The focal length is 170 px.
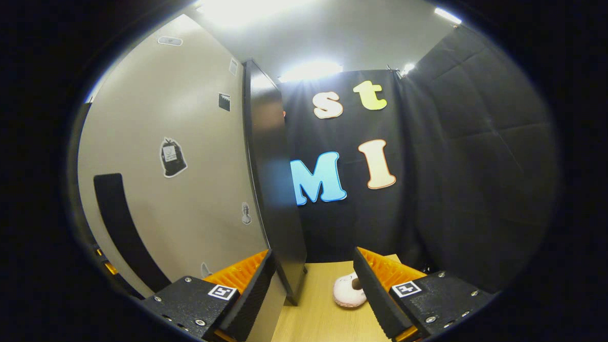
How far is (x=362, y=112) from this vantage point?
3.104ft

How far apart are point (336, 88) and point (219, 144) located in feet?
3.442

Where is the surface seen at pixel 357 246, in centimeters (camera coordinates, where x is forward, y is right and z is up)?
(80.6, 30.2, -48.4)

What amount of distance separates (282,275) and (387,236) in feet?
2.246

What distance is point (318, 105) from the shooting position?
1.016 m

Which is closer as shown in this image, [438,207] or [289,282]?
[289,282]

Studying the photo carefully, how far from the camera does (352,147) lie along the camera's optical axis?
91.3cm

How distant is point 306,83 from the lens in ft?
3.551

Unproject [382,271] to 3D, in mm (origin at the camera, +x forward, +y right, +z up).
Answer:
(87, 56, -83)

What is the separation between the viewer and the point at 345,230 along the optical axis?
83.4 centimetres

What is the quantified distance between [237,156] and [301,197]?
0.639m

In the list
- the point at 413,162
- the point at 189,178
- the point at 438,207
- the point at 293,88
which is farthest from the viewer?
the point at 293,88

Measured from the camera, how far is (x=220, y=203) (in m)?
0.239

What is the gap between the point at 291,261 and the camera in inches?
17.38

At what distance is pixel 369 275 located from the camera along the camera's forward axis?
8.8cm

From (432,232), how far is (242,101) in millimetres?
1043

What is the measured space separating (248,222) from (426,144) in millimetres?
940

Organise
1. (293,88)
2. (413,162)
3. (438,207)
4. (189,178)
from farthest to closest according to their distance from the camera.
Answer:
(293,88)
(413,162)
(438,207)
(189,178)

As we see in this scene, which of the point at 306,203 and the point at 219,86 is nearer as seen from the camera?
the point at 219,86

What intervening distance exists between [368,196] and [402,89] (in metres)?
0.896

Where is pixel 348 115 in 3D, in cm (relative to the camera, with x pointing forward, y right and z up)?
(96.0, 28.1, 40.4)

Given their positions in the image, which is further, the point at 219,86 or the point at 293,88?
the point at 293,88

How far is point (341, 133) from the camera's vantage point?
94.3 cm
